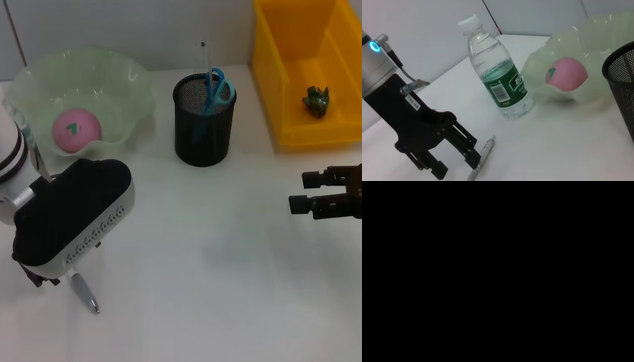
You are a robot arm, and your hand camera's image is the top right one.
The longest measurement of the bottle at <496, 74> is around eighteen centimetres.
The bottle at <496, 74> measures six centimetres across.
